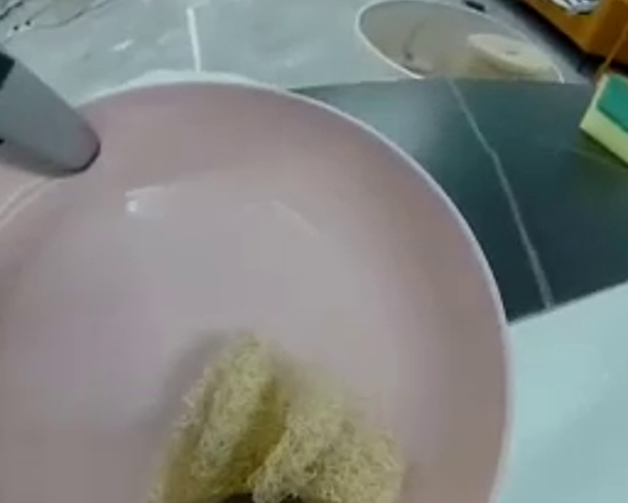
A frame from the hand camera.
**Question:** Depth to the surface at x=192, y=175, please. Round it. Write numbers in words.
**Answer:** Seven inches.

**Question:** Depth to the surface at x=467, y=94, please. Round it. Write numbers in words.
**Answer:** Ten inches.

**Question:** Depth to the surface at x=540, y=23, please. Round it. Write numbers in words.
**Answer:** Eighty-eight inches.

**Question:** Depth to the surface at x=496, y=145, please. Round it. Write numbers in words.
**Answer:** Nine inches.

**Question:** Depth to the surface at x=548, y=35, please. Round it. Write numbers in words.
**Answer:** Eighty-three inches.

